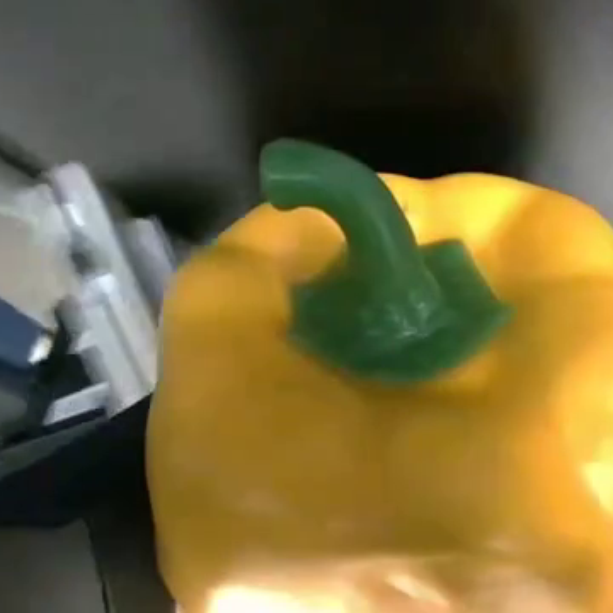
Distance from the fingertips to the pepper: 4.6 centimeters.
